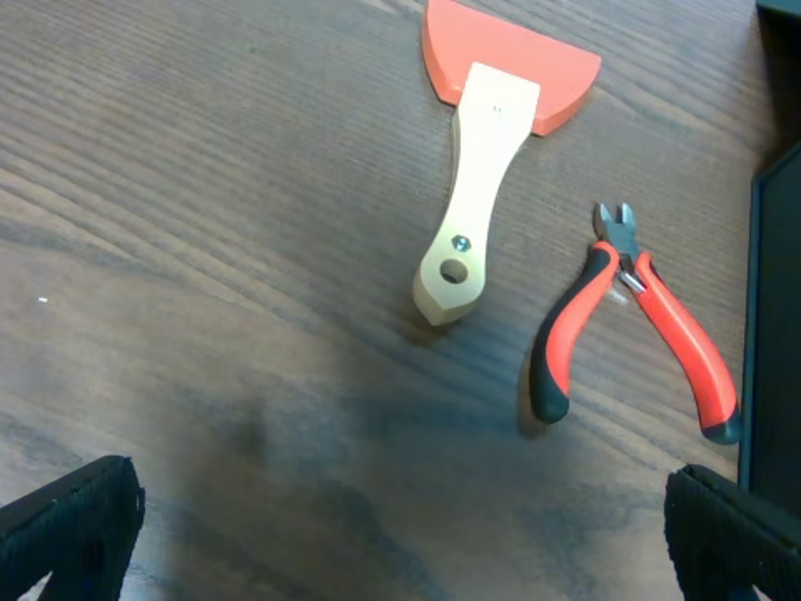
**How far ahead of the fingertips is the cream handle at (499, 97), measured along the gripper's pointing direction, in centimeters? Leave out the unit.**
18.7

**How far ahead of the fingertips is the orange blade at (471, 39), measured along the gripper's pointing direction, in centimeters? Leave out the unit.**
22.4

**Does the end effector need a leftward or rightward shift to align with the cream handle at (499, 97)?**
right

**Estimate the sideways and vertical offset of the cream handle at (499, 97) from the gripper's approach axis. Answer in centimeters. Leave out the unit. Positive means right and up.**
4.2, 4.8

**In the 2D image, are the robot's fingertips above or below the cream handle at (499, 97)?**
below

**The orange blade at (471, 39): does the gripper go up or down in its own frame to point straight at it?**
up

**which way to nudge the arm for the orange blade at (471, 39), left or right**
right

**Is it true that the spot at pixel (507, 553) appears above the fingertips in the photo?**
no

